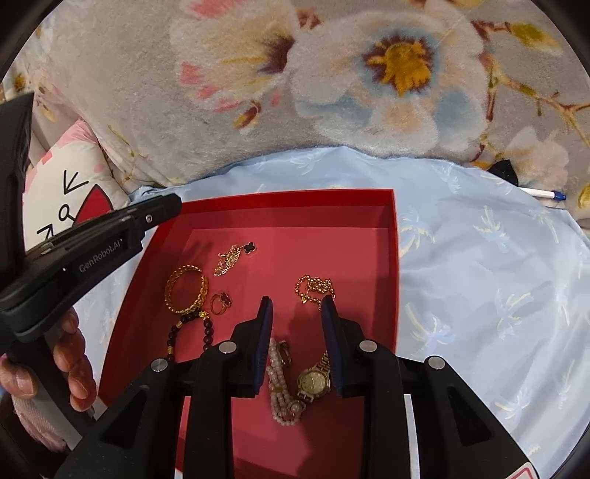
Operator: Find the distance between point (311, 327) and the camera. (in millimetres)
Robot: Roughly 172 mm from the viewpoint.
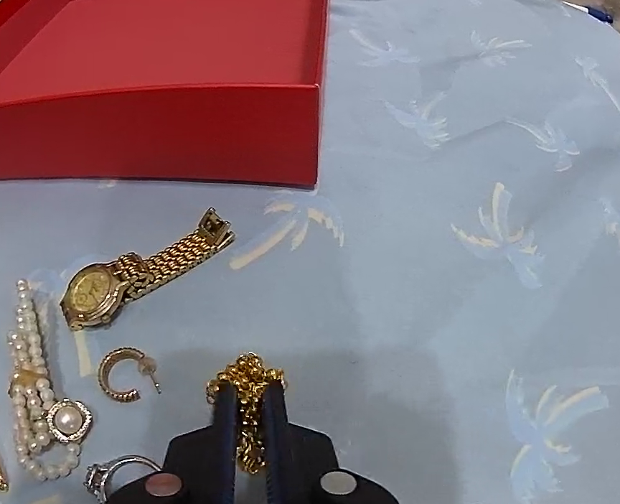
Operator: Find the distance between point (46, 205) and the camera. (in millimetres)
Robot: Roughly 175 mm from the viewpoint.
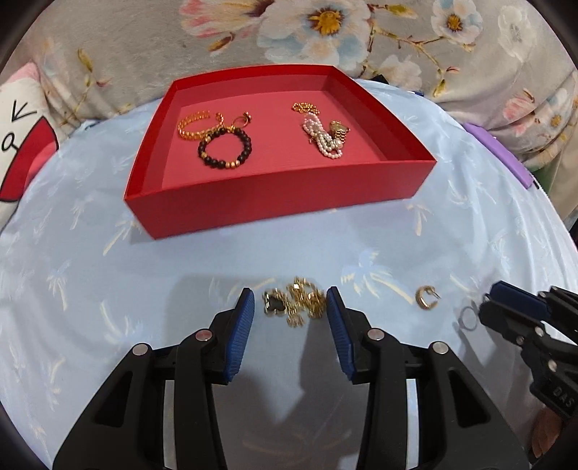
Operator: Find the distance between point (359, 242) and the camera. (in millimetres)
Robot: Roughly 159 mm from the viewpoint.
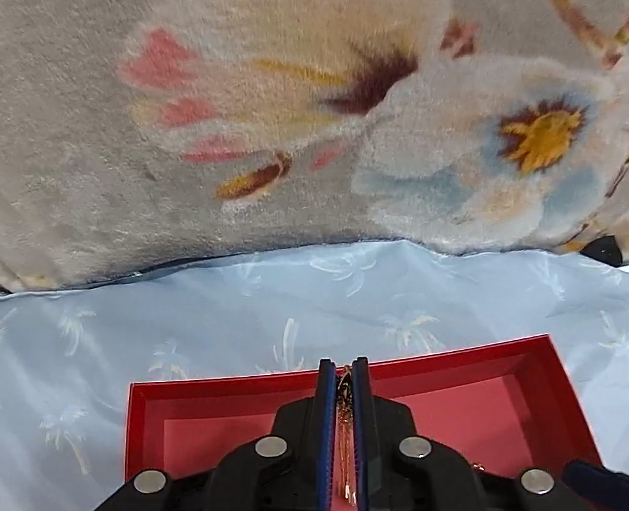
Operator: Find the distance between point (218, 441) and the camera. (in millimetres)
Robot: Roughly 209 mm from the viewpoint.
